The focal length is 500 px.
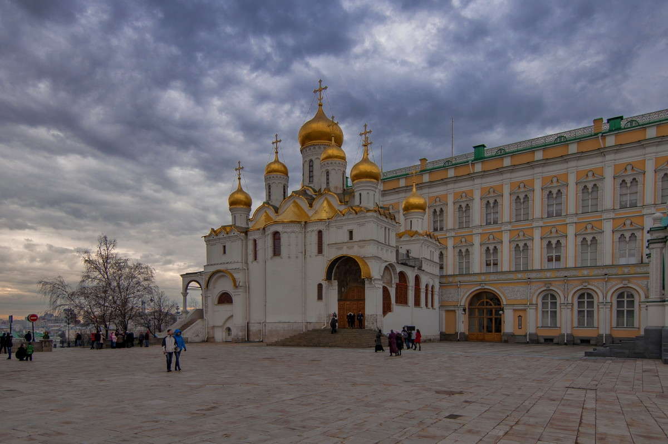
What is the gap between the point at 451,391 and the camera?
37.1ft

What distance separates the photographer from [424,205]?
131 feet

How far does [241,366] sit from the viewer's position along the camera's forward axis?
1720cm

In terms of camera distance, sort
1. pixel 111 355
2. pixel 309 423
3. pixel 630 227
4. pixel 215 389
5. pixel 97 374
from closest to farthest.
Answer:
pixel 309 423
pixel 215 389
pixel 97 374
pixel 111 355
pixel 630 227

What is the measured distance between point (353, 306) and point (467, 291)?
11852 mm

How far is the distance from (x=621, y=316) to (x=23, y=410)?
33.8 m

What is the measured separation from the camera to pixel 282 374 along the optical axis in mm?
14734

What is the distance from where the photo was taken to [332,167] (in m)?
36.6

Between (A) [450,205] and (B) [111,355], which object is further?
(A) [450,205]

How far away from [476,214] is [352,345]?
17.3 meters

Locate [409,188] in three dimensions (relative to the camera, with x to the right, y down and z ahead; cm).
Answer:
(648, -287, 4306)

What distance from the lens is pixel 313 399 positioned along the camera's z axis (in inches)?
403

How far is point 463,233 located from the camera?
1574 inches

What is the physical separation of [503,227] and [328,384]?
28.9 metres

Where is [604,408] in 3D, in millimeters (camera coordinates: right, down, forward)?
(5031, 3477, 9398)

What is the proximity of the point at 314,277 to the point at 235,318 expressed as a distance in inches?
274

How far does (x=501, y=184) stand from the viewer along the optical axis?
127ft

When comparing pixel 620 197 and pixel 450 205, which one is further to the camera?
pixel 450 205

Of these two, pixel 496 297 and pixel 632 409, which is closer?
pixel 632 409

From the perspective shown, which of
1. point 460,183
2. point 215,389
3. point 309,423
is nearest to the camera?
point 309,423

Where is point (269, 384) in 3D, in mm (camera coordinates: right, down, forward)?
(-1605, 4029, 12492)

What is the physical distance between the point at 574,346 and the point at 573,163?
41.4 feet

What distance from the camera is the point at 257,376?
14.2 m
